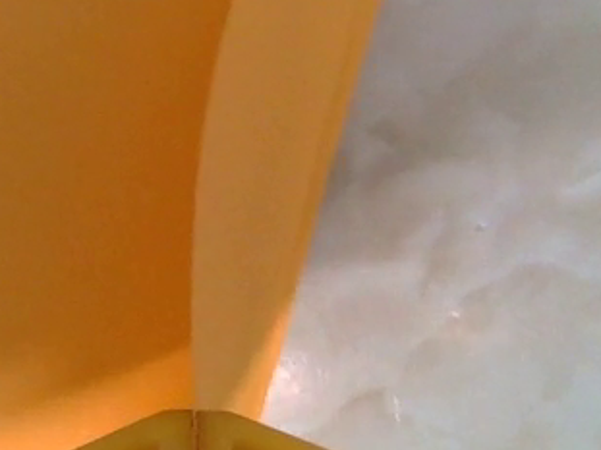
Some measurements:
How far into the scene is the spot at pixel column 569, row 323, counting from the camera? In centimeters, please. Approximately 13.7 cm.
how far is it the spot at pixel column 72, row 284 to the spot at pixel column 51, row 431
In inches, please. Approximately 1.0 in.
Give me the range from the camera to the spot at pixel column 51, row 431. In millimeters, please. Approximately 117 mm.
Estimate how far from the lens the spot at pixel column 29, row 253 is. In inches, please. Approximately 4.2 in.
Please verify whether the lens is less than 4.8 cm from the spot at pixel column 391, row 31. No.
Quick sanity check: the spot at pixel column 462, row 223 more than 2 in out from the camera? Yes.
